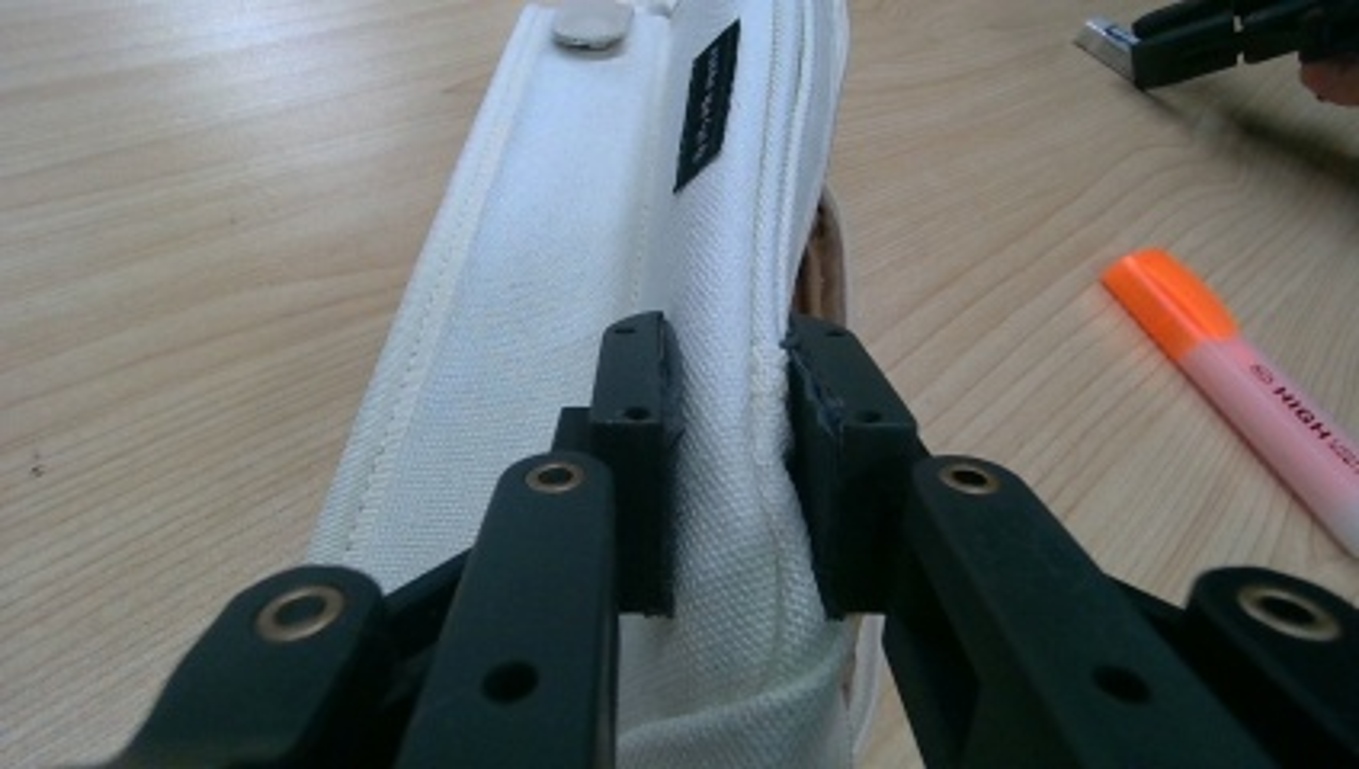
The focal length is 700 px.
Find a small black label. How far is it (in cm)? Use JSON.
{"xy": [719, 75], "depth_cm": 14.3}
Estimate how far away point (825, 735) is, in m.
0.09
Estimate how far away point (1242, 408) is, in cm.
22.3
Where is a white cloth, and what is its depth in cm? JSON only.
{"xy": [568, 248], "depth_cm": 19.9}
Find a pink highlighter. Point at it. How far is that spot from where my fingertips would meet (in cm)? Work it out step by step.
Where the fingertips would meet: pixel (741, 397), depth: about 11.2 cm
Pink highlighter: pixel (1296, 437), depth: about 21.2 cm
Ahead = object depth - fingertip depth = 21.2 - 11.2 = 10.0 cm
Right of the fingertips: about 18.0 cm
Down from the fingertips: about 1.4 cm
Distance = sqrt(ahead^2 + right^2 + down^2) = sqrt(10.0^2 + 18.0^2 + 1.4^2) = 20.6 cm
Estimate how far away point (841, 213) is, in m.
0.25
